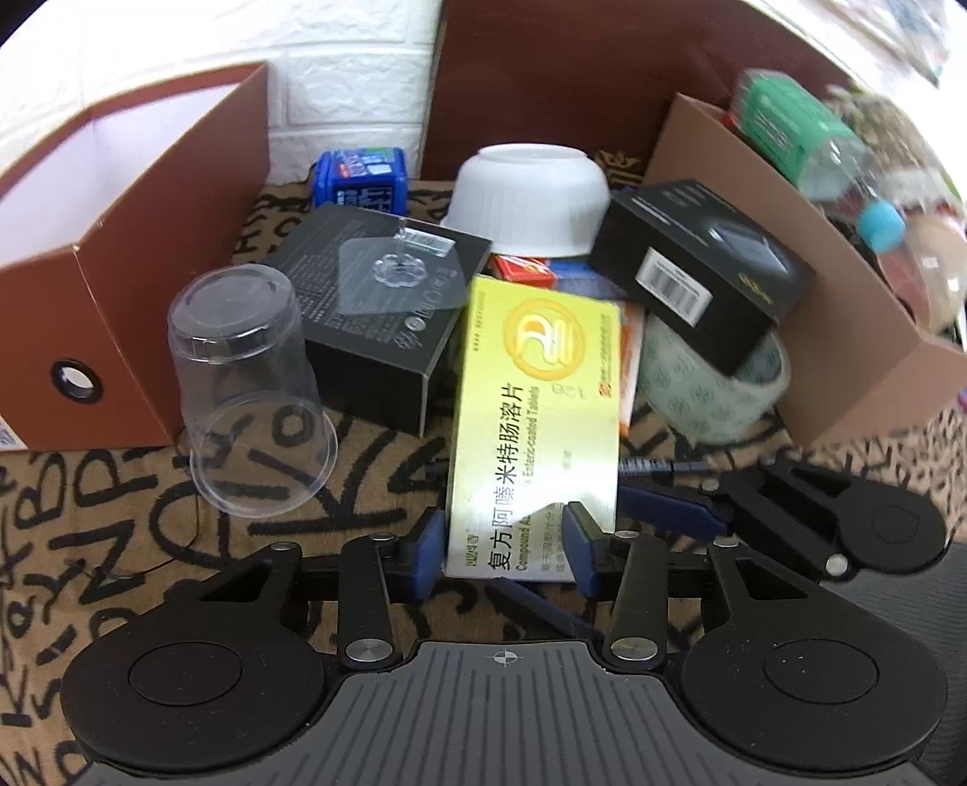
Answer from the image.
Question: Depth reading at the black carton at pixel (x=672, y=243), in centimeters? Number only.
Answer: 18.9

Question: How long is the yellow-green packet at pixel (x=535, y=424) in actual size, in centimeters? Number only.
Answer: 11.5

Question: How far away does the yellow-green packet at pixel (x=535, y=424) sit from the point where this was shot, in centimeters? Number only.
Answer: 17.1

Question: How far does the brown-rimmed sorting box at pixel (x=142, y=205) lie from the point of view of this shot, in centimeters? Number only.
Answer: 11.6

